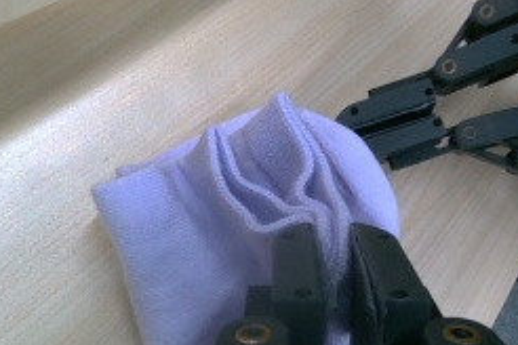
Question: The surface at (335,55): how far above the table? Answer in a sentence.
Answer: It's 0.000 metres up.

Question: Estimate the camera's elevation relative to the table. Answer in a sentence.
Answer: The camera is at 0.146 metres.

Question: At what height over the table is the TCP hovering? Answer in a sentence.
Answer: The tips are 0.054 metres up.

